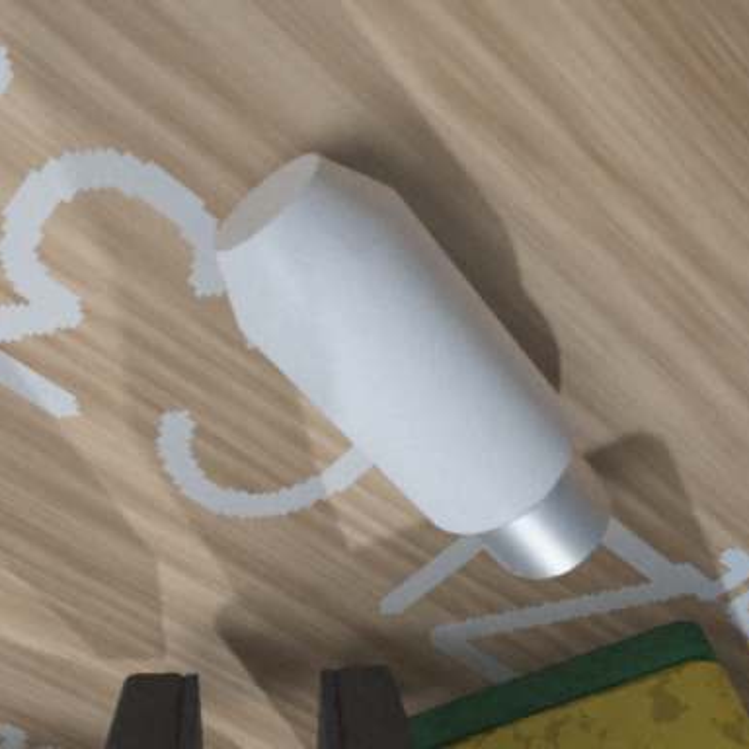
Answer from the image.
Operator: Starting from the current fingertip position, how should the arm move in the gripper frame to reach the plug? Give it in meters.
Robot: The move is 0.015 m right, 0.063 m up and 0.012 m back.
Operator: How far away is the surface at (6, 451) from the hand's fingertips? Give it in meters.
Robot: The surface at (6, 451) is 0.050 m away.
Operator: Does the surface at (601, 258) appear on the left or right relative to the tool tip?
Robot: Right, that's it.
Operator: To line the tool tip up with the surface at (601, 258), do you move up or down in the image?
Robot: The answer is up.
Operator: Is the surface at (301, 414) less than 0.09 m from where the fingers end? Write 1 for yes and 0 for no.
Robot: 1
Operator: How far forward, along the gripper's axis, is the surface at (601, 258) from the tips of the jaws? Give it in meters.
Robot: About 0.006 m, forward only.
